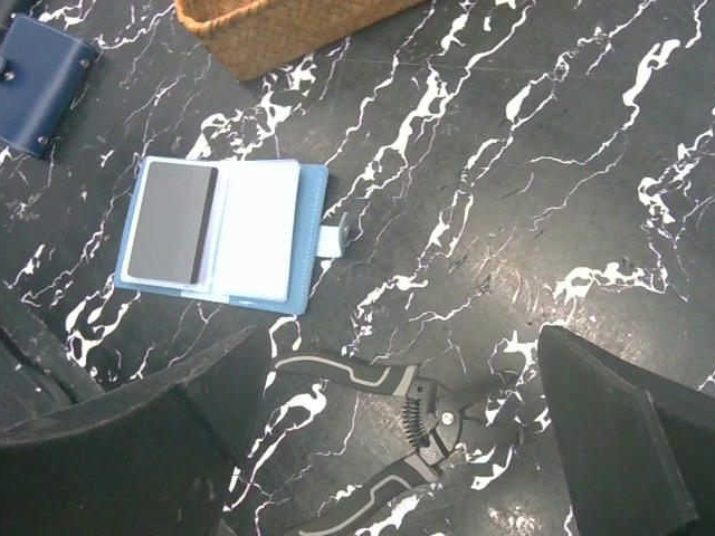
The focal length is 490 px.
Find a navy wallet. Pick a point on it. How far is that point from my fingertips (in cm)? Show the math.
Where the fingertips would meet: pixel (384, 330), depth: about 14.9 cm
Navy wallet: pixel (30, 84), depth: about 39.1 cm
Ahead = object depth - fingertip depth = 39.1 - 14.9 = 24.2 cm
Right of the fingertips: about -30.2 cm
Down from the fingertips: about -17.2 cm
Total distance = sqrt(ahead^2 + right^2 + down^2) = sqrt(24.2^2 + (-30.2)^2 + (-17.2)^2) = 42.3 cm
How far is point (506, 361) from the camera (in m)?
0.296
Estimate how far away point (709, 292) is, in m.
0.278
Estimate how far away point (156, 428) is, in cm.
8.2
